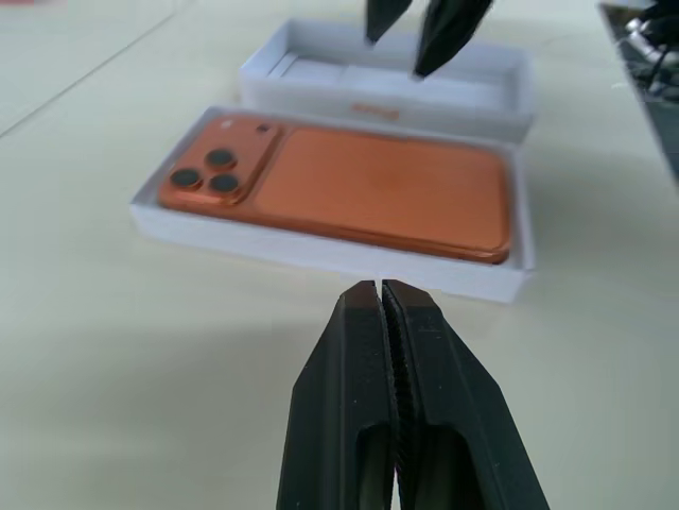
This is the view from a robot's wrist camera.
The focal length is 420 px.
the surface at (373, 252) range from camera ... 0.174 meters.
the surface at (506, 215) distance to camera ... 0.186 meters.
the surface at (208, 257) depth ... 0.193 meters.
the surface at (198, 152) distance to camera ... 0.204 meters.
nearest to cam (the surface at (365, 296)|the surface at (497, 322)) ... The surface at (365, 296).
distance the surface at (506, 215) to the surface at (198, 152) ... 0.148 meters.
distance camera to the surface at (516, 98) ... 0.290 meters.
